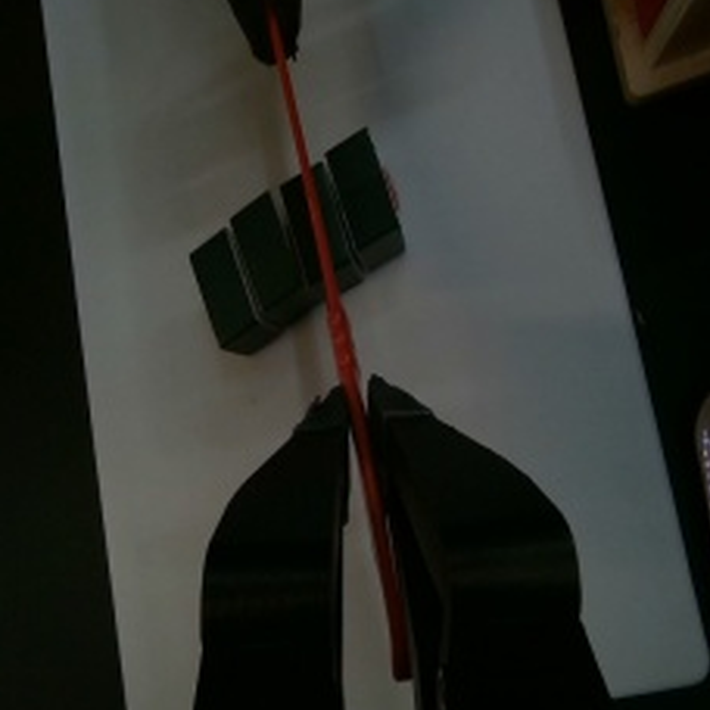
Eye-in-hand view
In this photo, of the spot at pixel [182, 518] and the spot at pixel [365, 244], the more distant one is the spot at pixel [182, 518].
The photo places the spot at pixel [207, 132] at a depth of 0.259 metres.
From the camera, the spot at pixel [57, 502] is more distant than the spot at pixel [334, 571] by 0.191 metres.
The distance between the lens and the spot at pixel [85, 449] is 0.261 metres.
The distance from the spot at pixel [207, 132] to the spot at pixel [57, 502] is 0.173 metres.
